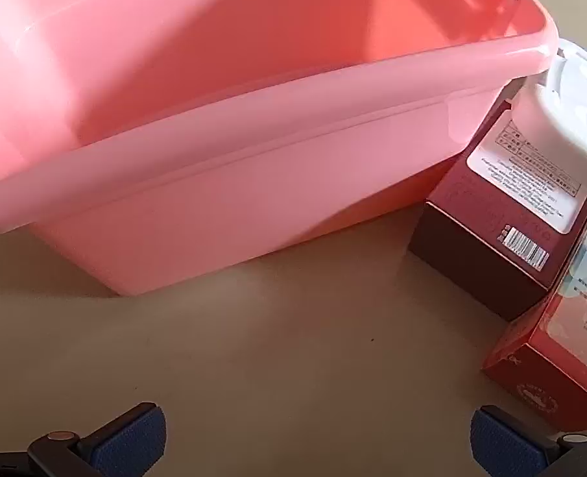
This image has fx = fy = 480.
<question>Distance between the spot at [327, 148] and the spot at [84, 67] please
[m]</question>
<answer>0.197 metres.</answer>
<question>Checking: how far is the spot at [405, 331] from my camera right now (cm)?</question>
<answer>27.9 centimetres.</answer>
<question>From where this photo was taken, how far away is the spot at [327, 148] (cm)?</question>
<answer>20.4 centimetres.</answer>
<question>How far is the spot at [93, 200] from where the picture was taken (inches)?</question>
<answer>6.4 inches.</answer>
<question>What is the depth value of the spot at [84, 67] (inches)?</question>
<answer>11.5 inches.</answer>
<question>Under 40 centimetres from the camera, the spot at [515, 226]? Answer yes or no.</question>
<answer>Yes.</answer>
